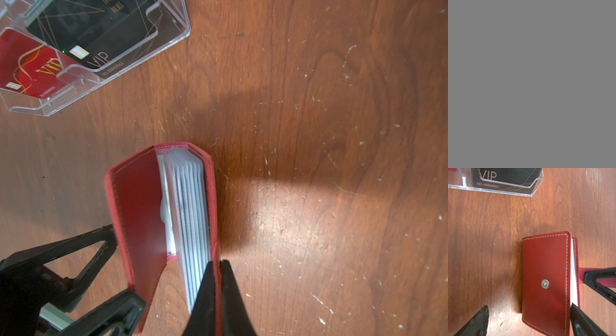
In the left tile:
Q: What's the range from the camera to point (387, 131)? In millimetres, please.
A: 109 mm
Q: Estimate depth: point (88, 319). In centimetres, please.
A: 9.4 cm
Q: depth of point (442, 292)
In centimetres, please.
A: 11.8 cm
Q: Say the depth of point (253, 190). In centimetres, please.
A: 14.3 cm
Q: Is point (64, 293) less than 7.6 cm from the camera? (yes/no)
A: no
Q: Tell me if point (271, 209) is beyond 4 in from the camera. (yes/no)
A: yes
